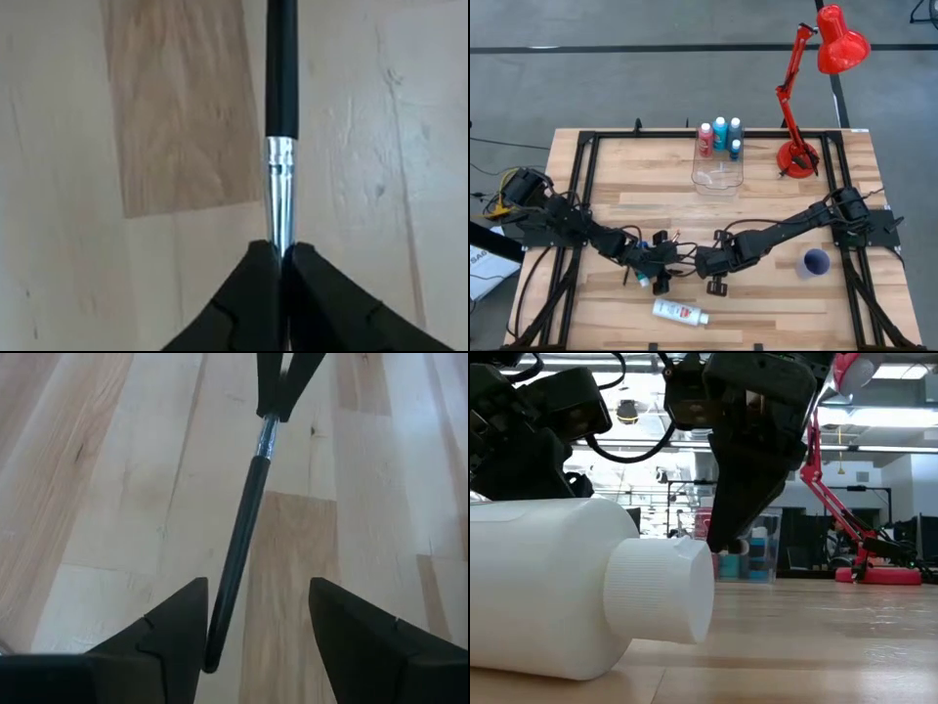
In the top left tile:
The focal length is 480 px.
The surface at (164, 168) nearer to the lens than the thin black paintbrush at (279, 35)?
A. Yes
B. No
B
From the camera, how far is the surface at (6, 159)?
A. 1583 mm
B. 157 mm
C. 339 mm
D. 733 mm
B
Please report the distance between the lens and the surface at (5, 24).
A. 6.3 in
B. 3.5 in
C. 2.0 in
A
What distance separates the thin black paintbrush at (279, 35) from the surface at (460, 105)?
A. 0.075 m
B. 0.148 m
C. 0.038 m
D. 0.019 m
A
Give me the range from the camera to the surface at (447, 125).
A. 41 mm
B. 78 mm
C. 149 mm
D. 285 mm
C
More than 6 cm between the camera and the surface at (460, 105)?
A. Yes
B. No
A
